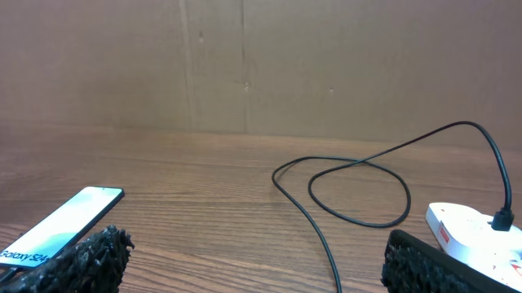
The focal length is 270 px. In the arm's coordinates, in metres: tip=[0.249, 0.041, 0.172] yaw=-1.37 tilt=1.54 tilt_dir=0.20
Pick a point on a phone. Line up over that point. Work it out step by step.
Phone: pixel (66, 225)
Going straight down, the gripper lands: below the image
Offset right in the image ~ -0.271 m
Offset up in the image ~ 0.206 m
Image right, in the arm's axes = (cos(yaw), sin(yaw)) = (cos(-1.37), sin(-1.37)) = (0.199, -0.980)
Image up, in the arm's axes = (-sin(yaw), cos(yaw)) = (0.980, 0.199)
Move = offset right * image right + offset up * image up = -0.271 * (0.199, -0.980) + 0.206 * (0.980, 0.199) = (0.148, 0.307) m
Goal = tip + move = (0.249, 0.041) + (0.148, 0.307) = (0.397, 0.348) m
Distance to move = sqrt(0.148**2 + 0.307**2) = 0.341 m
Lined up already (within 0.02 m)? 0.341 >= 0.02, so no
